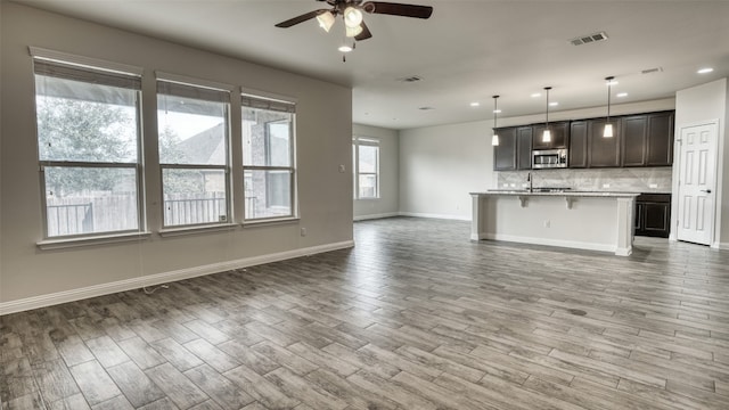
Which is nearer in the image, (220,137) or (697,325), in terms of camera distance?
(697,325)

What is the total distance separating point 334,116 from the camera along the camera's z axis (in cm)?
620

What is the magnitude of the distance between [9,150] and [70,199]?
62cm

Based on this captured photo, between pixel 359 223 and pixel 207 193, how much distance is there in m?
5.55

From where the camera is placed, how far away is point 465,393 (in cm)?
207

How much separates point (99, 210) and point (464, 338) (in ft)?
12.4

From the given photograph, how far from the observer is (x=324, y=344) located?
2705 mm

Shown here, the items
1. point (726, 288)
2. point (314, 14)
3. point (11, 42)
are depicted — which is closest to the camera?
point (314, 14)

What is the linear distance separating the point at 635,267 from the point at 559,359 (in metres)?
3.39

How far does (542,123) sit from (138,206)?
8.46 m

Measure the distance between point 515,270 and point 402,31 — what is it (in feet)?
10.5

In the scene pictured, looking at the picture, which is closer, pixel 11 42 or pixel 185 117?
pixel 11 42

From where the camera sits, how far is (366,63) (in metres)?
5.06

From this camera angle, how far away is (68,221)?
146 inches

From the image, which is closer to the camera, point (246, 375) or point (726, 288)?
point (246, 375)

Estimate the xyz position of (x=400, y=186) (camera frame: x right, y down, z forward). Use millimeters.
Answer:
(1148, -601, 12023)

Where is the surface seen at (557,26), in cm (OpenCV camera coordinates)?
(198, -183, 386)

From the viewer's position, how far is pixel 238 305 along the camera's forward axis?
355 cm

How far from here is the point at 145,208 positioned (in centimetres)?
415

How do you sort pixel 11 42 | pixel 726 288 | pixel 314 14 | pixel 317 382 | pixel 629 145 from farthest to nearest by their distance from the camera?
pixel 629 145 > pixel 726 288 > pixel 11 42 > pixel 314 14 > pixel 317 382

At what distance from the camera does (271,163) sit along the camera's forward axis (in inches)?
213

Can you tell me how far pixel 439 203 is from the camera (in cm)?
1116

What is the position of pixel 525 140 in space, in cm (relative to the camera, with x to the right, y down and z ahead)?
(391, -156, 912)
